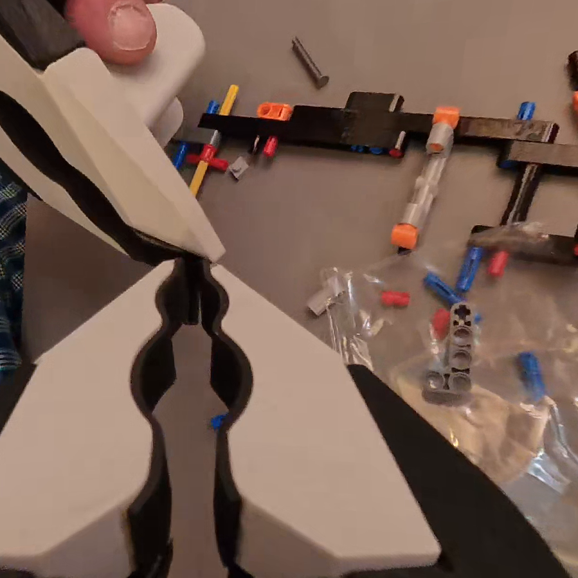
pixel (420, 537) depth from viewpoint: 6.9 centimetres.
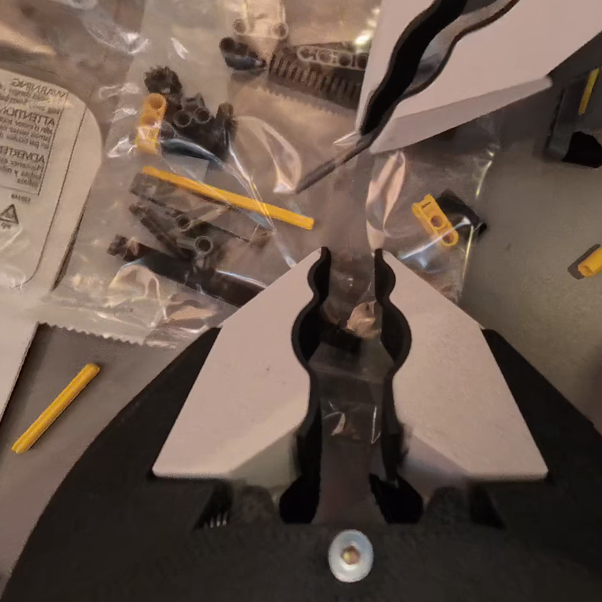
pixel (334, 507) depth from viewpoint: 14.3 centimetres.
